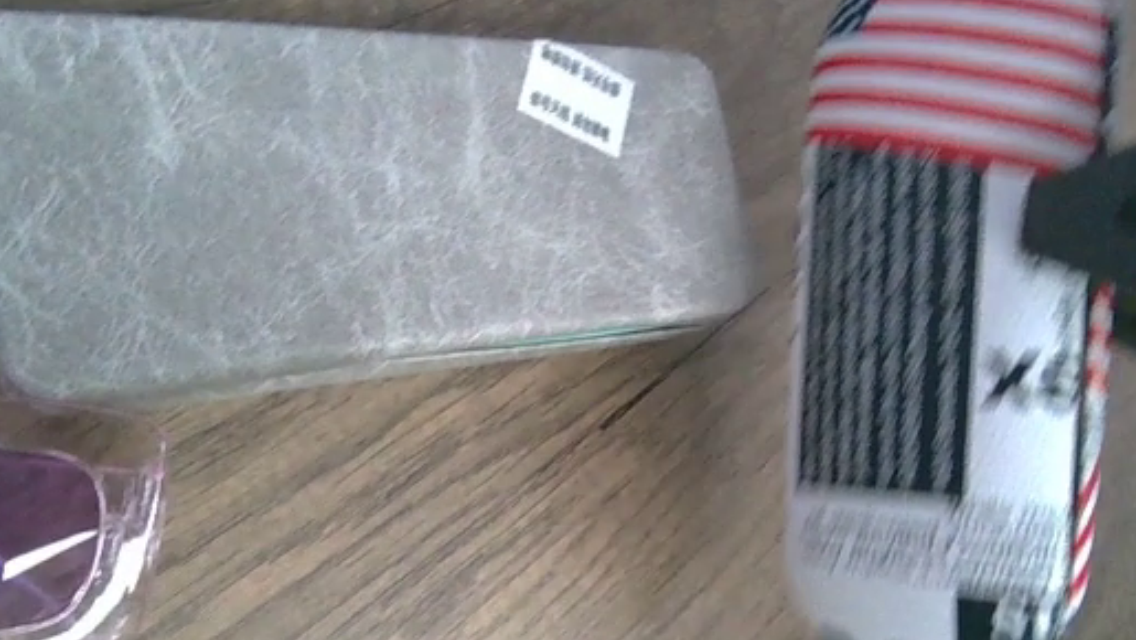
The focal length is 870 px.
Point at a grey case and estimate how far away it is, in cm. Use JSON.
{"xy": [223, 208], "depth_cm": 15.4}
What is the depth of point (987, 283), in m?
0.170
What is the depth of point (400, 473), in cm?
20.0
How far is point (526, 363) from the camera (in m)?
0.218
